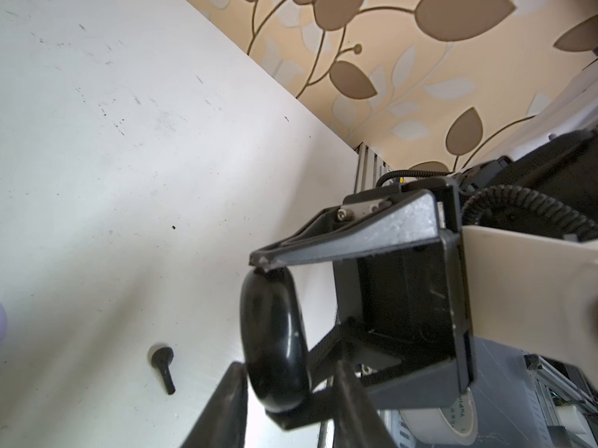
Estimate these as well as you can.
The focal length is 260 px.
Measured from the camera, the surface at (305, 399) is 9.3 cm away.
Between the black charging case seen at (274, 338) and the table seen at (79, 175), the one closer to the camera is the black charging case.
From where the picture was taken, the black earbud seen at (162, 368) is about 19.5 cm away.
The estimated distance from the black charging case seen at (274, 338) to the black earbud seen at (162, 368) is 16.1 cm.
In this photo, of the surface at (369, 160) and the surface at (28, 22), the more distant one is the surface at (369, 160).
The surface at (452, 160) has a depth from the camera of 63.3 cm.
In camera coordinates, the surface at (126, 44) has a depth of 34.5 cm.
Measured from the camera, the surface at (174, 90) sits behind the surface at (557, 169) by 20.6 cm.
